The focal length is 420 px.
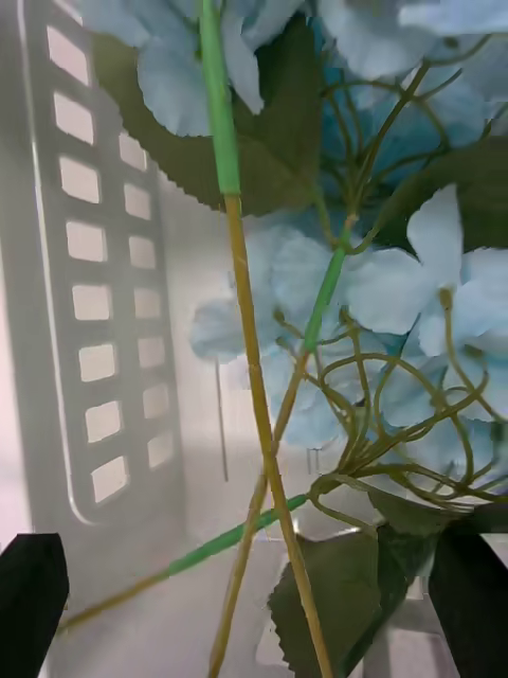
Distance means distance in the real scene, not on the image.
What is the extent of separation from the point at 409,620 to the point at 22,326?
0.186 metres

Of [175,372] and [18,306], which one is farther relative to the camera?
[175,372]

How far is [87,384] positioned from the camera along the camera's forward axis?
0.565 feet

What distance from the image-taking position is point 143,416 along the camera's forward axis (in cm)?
20.8

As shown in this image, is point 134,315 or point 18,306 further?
point 134,315

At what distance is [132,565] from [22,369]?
110 mm

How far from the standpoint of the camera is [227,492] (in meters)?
0.235

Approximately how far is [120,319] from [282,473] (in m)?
0.117

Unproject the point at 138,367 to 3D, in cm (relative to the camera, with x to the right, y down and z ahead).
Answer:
(-5.6, 1.4, 20.6)

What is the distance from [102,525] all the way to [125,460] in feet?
0.096

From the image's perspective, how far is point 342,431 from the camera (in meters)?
0.208

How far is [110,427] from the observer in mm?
184

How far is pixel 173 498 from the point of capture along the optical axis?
0.748 ft

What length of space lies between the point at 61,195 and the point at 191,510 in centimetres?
17.8

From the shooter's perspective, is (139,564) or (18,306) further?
(139,564)

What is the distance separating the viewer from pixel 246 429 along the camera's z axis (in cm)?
23.0

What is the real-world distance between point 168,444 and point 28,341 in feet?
0.345

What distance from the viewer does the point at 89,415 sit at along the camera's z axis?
0.566ft

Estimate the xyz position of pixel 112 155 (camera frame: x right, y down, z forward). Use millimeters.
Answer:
(-66, -87, 195)

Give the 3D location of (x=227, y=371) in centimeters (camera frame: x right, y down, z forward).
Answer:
(-1.4, 1.8, 23.1)

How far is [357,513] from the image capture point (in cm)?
21.5
